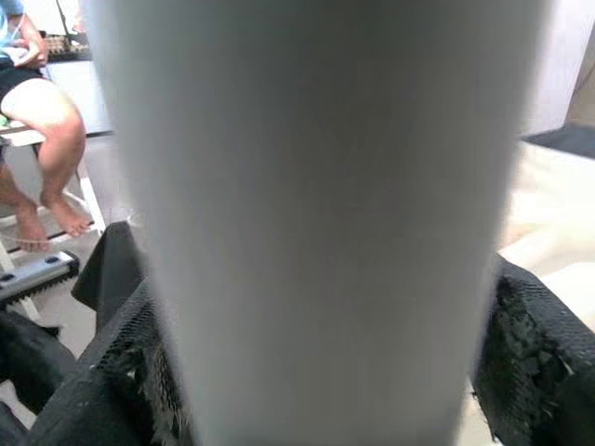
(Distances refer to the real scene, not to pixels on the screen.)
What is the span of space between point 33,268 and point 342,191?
20.7cm

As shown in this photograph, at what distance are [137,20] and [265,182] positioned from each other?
2.2cm

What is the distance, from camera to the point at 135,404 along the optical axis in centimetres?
6.0

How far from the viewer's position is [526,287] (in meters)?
0.07

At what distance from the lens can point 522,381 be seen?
63 millimetres

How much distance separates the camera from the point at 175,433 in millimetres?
65

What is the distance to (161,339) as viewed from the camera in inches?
2.50

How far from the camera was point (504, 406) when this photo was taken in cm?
6.6

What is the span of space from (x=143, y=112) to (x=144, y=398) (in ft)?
0.15

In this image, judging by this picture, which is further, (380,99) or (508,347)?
(508,347)

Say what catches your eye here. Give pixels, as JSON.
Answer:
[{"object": "leg", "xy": [316, 224]}]

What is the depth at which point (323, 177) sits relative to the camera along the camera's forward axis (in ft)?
0.14

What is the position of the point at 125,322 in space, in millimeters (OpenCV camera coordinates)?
(-30, 18, 65)

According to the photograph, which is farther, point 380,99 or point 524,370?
point 524,370

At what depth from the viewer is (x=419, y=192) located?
45 millimetres

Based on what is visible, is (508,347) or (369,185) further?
(508,347)

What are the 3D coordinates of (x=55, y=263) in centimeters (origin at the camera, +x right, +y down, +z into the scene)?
(-12.7, 2.3, 19.6)
